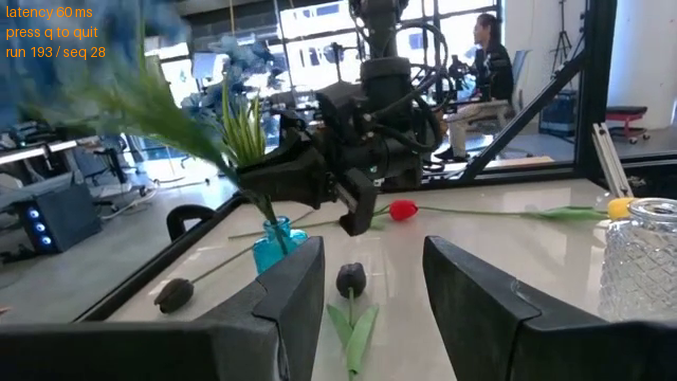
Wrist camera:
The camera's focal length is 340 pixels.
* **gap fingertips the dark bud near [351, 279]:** 0.299 m
